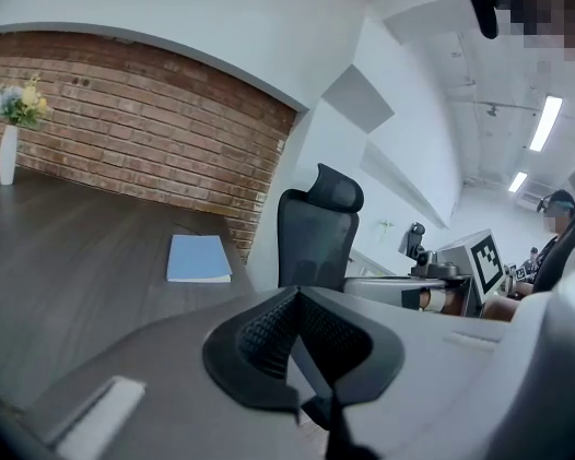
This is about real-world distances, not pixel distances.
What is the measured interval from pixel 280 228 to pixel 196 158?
517 mm

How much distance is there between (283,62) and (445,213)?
13.718 feet

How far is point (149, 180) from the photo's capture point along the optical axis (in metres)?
0.607

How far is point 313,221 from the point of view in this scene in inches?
26.69

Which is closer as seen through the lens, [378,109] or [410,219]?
[378,109]

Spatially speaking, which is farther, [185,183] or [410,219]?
[410,219]

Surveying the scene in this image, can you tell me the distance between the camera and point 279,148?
2.717 feet

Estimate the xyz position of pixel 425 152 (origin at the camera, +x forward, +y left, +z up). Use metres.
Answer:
(1.386, -1.567, 0.847)

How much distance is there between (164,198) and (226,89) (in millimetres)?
588

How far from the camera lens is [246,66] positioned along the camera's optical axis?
47.7 centimetres

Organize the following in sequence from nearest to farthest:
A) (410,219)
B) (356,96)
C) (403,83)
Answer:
(356,96), (403,83), (410,219)

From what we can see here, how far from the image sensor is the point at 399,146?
1.100 metres

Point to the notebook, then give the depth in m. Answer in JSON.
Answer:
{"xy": [198, 260], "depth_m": 0.416}

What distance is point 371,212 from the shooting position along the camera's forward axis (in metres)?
1.465

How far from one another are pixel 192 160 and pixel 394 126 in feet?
4.580

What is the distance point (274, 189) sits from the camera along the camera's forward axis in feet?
2.770

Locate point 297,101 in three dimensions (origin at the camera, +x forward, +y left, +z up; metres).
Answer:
(0.635, -0.042, 0.602)

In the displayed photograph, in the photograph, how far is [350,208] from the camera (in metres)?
0.765
